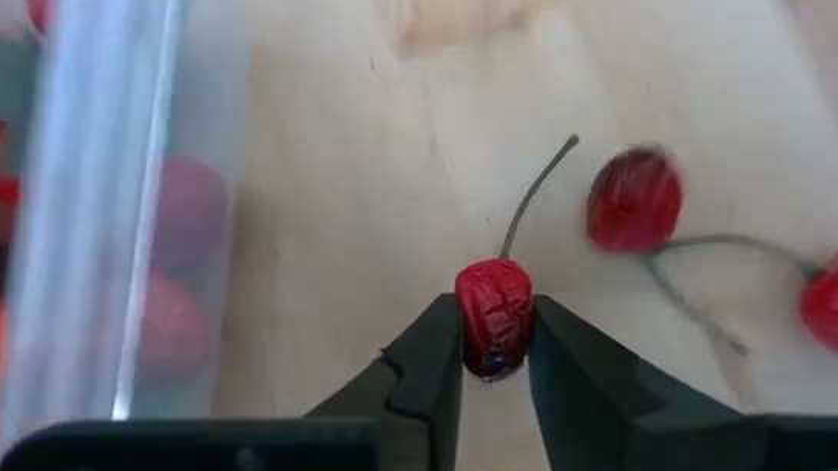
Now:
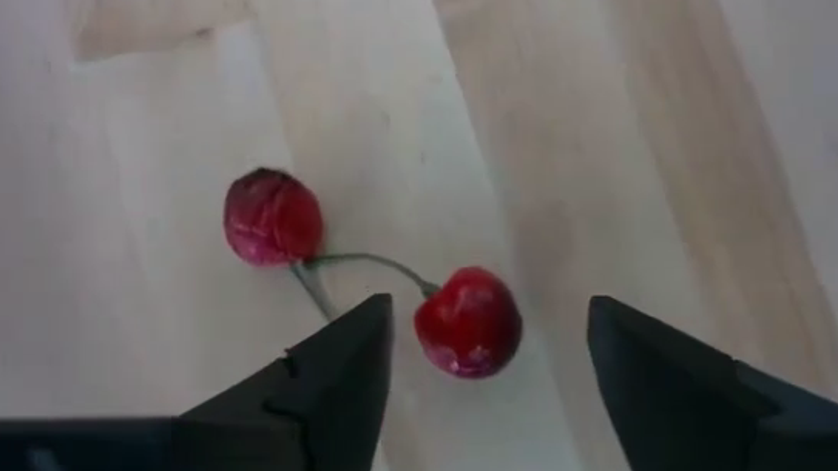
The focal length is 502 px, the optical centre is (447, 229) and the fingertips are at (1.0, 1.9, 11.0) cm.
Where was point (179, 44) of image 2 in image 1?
[498, 33]
